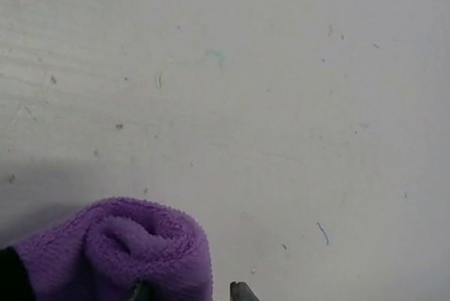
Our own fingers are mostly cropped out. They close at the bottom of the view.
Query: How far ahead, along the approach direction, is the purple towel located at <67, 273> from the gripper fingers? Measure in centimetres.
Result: ~0.7 cm
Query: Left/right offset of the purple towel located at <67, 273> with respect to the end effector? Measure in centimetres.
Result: left by 4.2 cm
